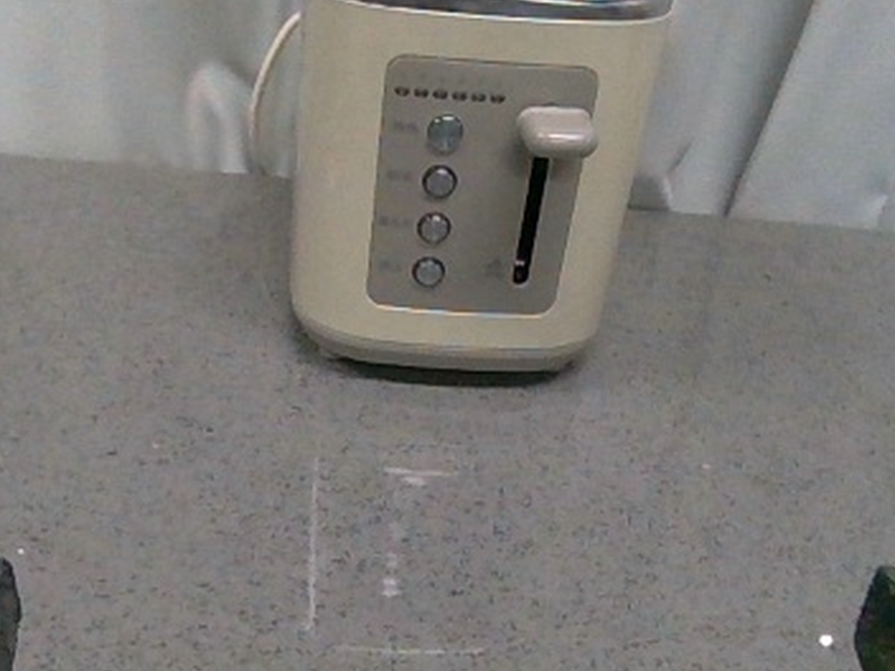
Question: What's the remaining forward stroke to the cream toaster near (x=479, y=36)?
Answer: 33.9 centimeters.

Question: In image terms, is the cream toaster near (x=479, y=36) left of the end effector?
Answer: No.

